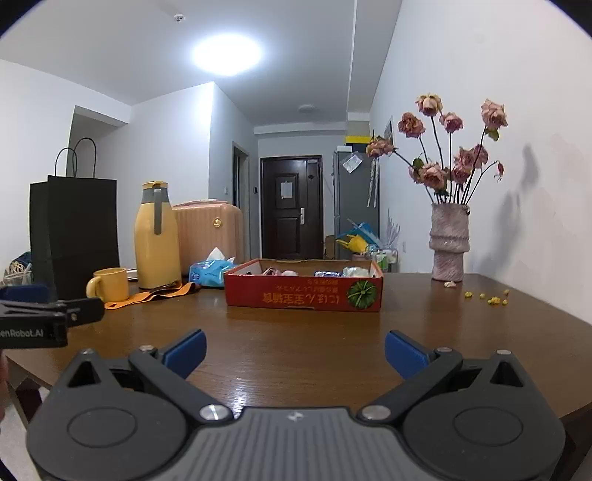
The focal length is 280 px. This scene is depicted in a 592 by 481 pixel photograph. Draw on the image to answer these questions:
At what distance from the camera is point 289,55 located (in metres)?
2.255

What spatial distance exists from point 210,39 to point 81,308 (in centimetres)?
281.5

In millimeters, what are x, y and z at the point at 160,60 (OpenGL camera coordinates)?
(-1426, 2164, -2006)

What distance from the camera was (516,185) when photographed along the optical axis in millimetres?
598

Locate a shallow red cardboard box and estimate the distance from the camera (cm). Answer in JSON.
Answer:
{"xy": [304, 295], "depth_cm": 53.5}

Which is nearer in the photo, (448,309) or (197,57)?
(448,309)

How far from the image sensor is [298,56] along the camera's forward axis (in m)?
2.280

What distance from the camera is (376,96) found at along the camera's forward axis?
9.001 ft

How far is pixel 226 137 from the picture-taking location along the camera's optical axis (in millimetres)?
3352

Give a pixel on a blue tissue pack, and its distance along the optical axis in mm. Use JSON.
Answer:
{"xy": [211, 273], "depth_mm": 717}

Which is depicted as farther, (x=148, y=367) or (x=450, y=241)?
(x=450, y=241)

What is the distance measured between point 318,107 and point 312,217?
6.535ft

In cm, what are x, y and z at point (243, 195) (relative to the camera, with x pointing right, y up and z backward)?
(-86.9, 117.9, -433.5)

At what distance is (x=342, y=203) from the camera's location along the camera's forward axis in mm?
3233

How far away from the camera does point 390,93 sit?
6.706ft

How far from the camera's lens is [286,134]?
4.698 m

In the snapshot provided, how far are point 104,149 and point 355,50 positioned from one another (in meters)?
3.507

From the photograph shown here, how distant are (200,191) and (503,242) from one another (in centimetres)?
294.7
